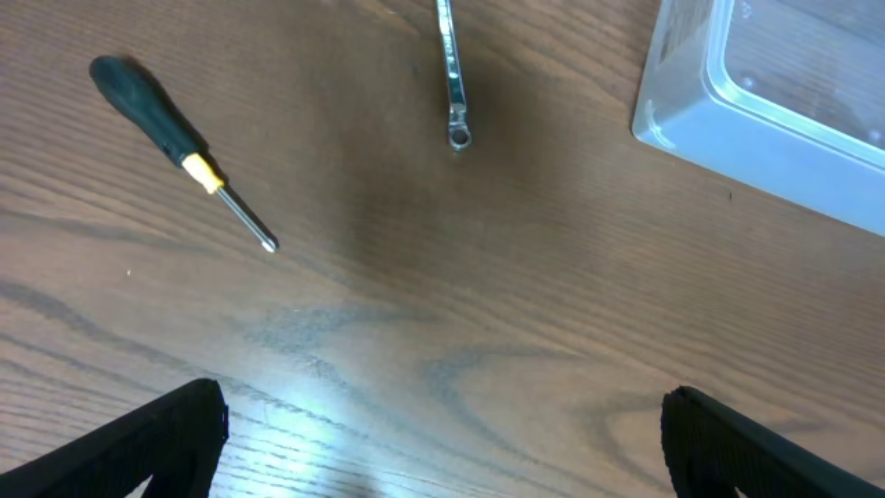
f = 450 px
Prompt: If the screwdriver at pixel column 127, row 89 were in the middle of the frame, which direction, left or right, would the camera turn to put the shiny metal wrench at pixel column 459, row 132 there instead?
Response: right

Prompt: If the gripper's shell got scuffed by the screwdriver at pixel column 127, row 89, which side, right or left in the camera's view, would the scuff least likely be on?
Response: right

